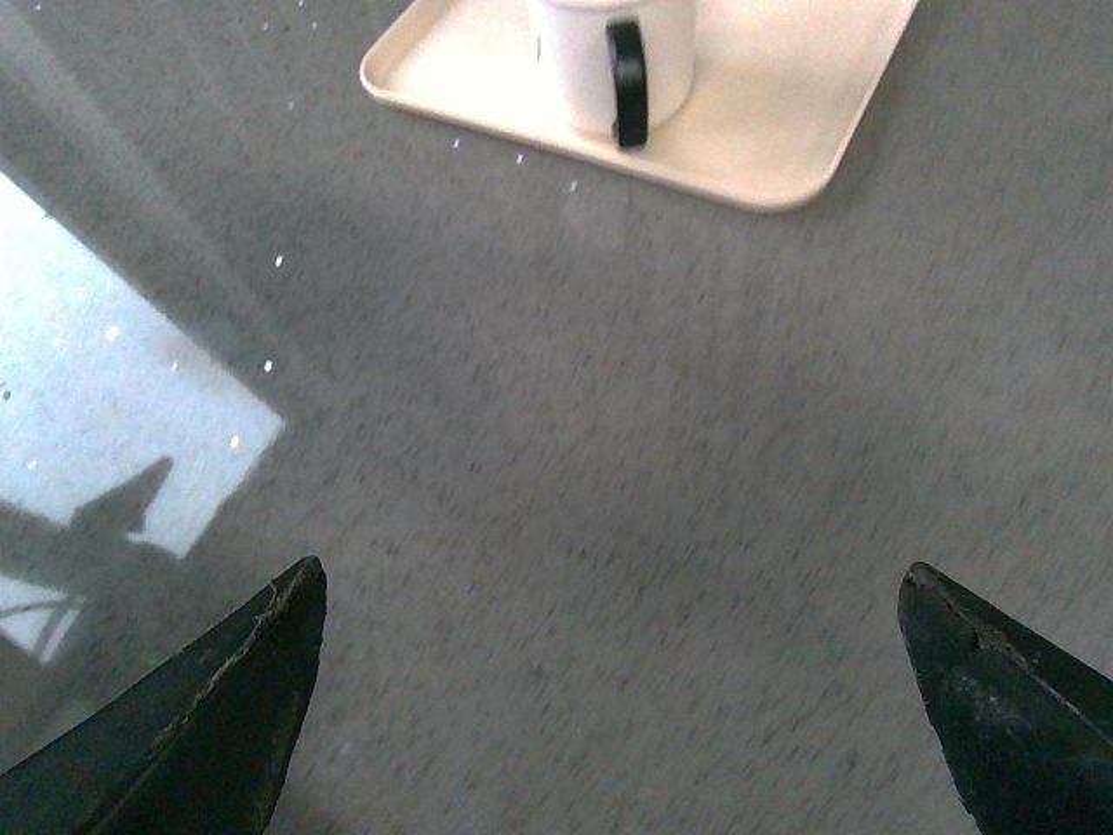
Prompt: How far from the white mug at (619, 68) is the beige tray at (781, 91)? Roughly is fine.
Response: 129 millimetres.

